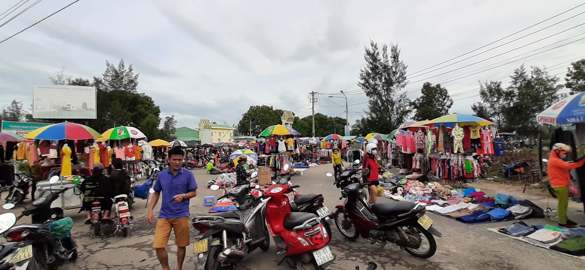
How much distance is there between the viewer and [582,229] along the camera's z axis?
16.3ft

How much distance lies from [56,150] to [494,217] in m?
11.8

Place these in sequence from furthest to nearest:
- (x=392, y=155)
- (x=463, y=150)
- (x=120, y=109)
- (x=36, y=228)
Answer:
(x=120, y=109) > (x=392, y=155) > (x=463, y=150) > (x=36, y=228)

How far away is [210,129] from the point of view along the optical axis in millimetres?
66309

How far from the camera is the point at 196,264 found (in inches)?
168

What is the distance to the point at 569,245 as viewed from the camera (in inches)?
182

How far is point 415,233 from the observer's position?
14.7 ft

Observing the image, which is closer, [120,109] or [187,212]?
[187,212]

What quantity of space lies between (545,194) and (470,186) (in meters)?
2.06

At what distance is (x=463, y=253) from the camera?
467 centimetres

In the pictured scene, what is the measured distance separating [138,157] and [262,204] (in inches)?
478

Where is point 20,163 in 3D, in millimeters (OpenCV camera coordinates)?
(-10649, 1108, 11213)

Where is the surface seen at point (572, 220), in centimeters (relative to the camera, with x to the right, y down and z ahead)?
(522, 160, 605)

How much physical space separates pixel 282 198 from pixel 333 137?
61.2 ft

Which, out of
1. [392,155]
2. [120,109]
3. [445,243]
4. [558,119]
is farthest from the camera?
[120,109]

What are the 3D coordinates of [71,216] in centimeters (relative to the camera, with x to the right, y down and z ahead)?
(-543, 199, 711)

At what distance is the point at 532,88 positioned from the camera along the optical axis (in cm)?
2650

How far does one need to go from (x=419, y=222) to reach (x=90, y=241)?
5577 mm

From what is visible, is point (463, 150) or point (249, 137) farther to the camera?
point (249, 137)

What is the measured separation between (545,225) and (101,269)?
7390 millimetres

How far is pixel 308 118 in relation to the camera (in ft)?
242

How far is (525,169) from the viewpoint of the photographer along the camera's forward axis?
10906 millimetres

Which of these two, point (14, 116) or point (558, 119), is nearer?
point (558, 119)
